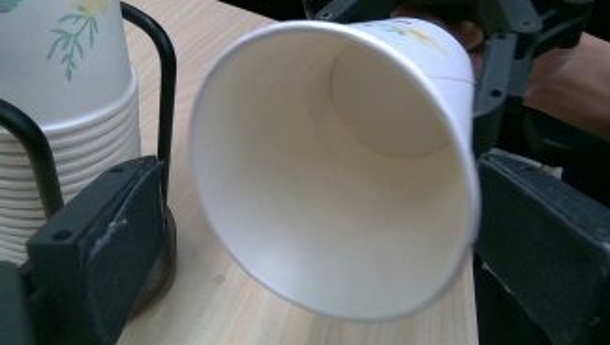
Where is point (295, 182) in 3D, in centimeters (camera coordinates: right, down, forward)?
(-0.3, 0.3, 12.9)

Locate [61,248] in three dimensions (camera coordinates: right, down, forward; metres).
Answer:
(-0.037, 0.012, 0.060)

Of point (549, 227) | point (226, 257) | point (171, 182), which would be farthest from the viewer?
point (171, 182)

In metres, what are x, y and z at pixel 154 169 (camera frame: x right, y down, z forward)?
(-0.034, -0.001, 0.089)

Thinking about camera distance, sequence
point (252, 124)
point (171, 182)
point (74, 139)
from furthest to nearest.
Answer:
1. point (171, 182)
2. point (74, 139)
3. point (252, 124)

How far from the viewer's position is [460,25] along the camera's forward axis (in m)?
0.200

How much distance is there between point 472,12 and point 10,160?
202 millimetres

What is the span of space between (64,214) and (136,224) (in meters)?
0.014

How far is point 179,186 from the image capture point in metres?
0.274

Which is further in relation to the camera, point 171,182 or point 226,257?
point 171,182

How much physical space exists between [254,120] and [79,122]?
2.56 inches

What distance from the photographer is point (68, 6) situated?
0.113 meters

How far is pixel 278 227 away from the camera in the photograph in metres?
0.118

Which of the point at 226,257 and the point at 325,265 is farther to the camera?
the point at 226,257

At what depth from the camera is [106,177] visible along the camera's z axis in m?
0.081

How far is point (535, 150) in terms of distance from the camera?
0.392m

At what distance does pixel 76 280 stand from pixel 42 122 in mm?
86

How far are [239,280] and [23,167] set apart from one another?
0.440 feet

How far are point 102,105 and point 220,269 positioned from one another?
129 mm

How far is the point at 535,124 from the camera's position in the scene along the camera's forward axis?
0.403 m

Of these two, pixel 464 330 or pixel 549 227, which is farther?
pixel 464 330

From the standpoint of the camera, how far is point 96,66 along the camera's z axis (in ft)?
0.423

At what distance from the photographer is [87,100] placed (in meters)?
0.131
